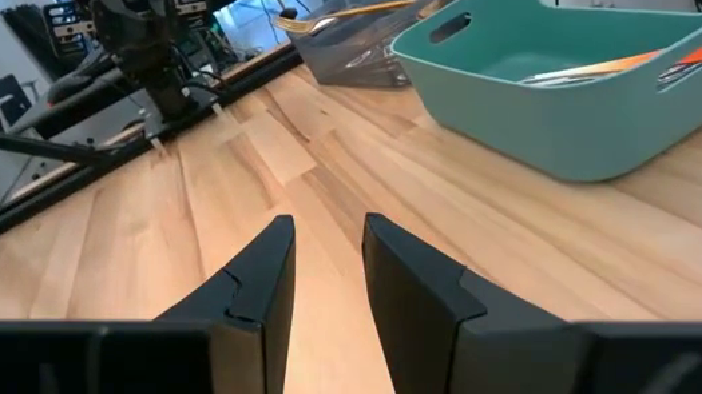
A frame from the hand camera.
- Tell me the gap between the fingertips and the teal bin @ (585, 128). Answer in inches.
= 7.8
